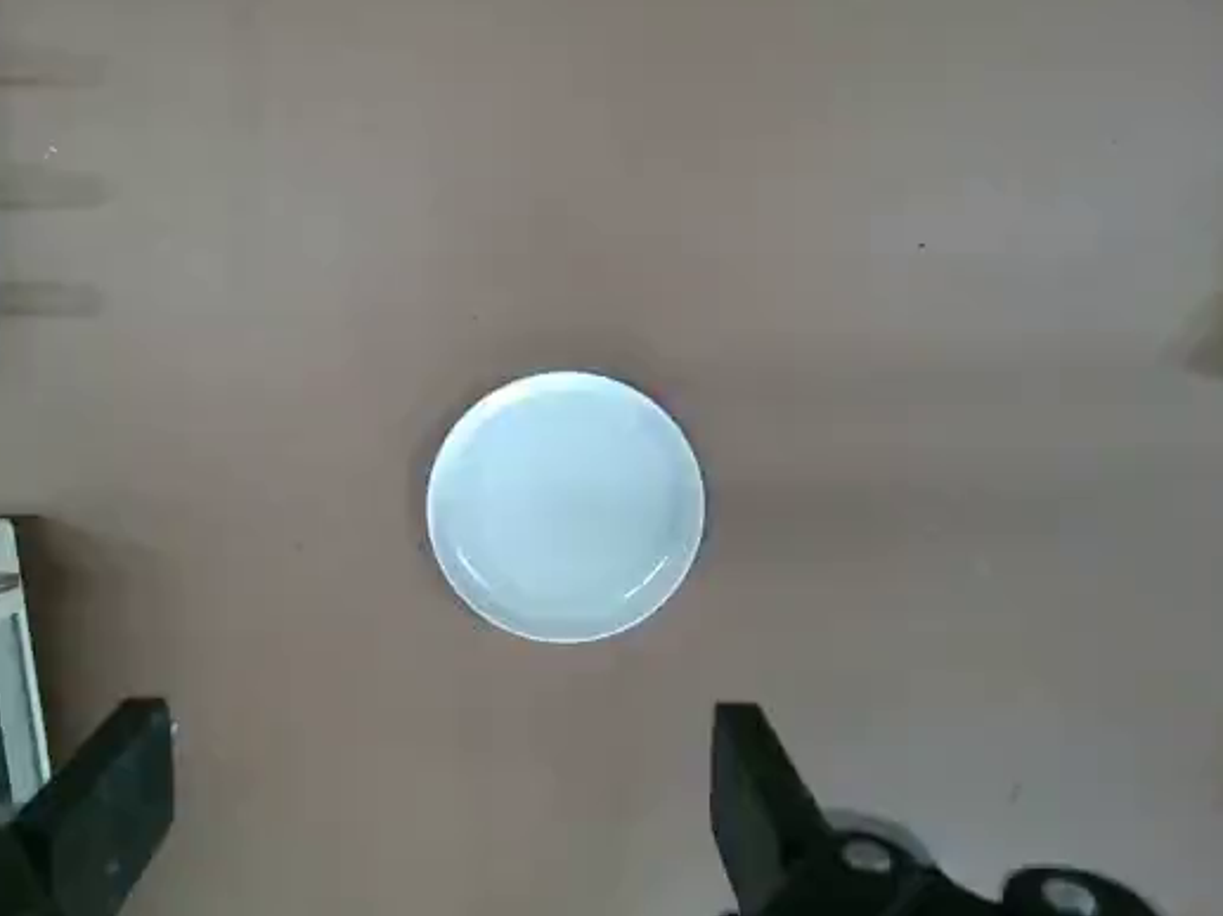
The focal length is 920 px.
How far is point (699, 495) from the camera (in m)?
0.609
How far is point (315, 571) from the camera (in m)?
0.641
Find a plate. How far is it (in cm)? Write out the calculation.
Position in the image: (568, 505)
Edge pixels: (426, 507), (703, 507)
Apparent span = 703 - 426 = 277 px
Real span ≈ 18.5 cm
Depth = focal length × real span / apparent span = 920 × 18.5 / 277 = 61.4 cm
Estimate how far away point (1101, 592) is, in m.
0.630
